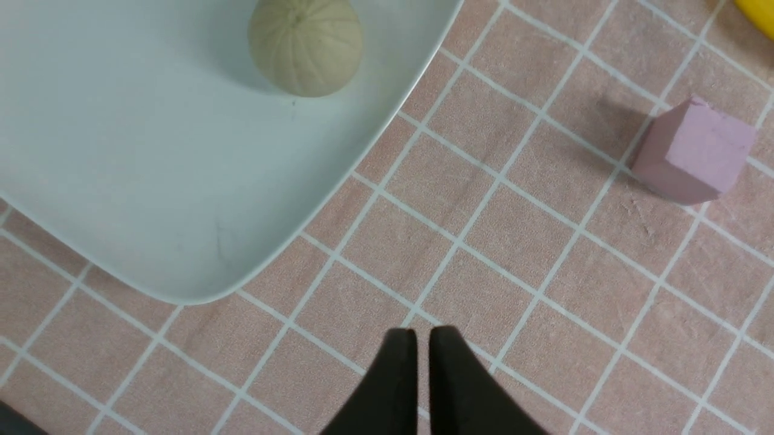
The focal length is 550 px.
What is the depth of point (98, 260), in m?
0.257
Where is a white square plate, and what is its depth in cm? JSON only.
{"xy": [150, 200], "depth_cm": 27.4}
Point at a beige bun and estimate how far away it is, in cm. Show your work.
Pixel: (306, 45)
Edges: (249, 48), (363, 48)
Apparent size = 363 - 249 = 114 px
Physical size ≈ 5.1 cm
Distance = focal length × physical size / apparent size = 550 × 5.1 / 114 = 24.6 cm
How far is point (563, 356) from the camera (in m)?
0.277
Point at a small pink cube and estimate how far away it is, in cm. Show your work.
Pixel: (692, 150)
Edges: (647, 129), (737, 178)
Apparent size = √((737 - 647)² + (178 - 129)²) = 102 px
Physical size ≈ 4.9 cm
Distance = focal length × physical size / apparent size = 550 × 4.9 / 102 = 26.4 cm
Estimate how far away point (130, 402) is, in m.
0.270
